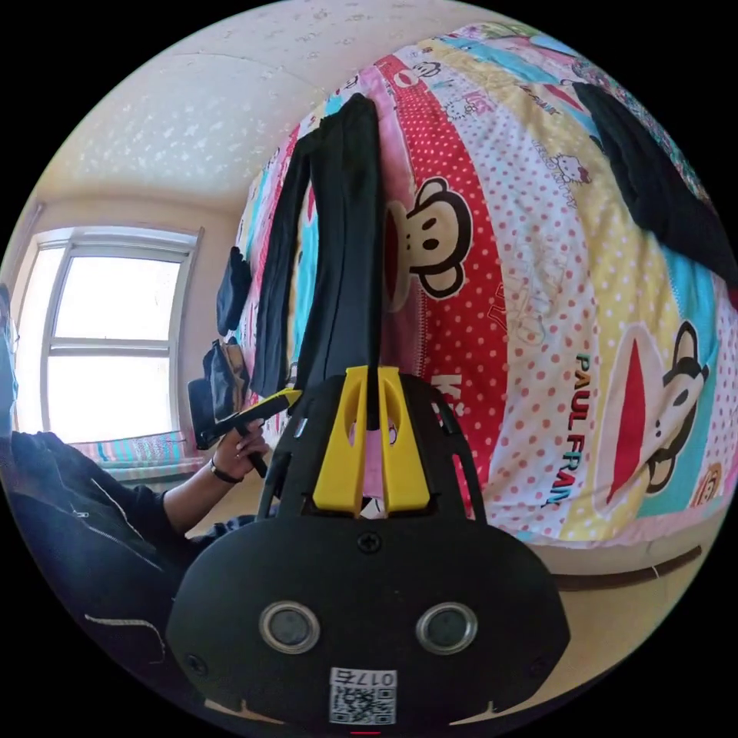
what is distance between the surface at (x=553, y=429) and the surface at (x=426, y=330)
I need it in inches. Around 6.5 inches.
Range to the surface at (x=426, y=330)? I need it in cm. Looks like 24.0 centimetres.
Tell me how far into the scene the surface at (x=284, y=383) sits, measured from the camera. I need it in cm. Approximately 48.6 centimetres.
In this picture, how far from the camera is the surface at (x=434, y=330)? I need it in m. I'd estimate 0.233 metres.
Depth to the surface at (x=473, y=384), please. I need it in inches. Somewhere near 7.9 inches.
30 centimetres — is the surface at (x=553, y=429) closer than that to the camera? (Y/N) Y
